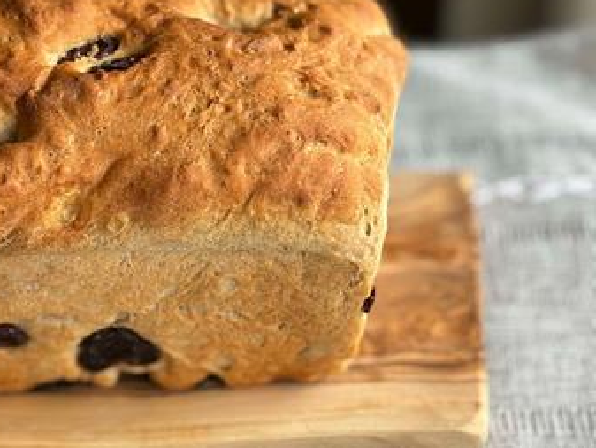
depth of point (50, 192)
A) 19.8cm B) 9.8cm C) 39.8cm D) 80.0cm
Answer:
C
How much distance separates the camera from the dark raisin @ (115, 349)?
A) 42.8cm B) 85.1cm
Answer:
A
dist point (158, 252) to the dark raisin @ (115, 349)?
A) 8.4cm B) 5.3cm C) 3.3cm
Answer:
C
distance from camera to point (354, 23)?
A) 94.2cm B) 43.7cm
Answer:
B
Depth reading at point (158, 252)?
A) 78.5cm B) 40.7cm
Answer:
B
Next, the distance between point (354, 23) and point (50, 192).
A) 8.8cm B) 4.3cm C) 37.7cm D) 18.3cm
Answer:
A
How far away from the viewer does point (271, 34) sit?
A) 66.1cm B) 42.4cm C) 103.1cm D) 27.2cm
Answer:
B
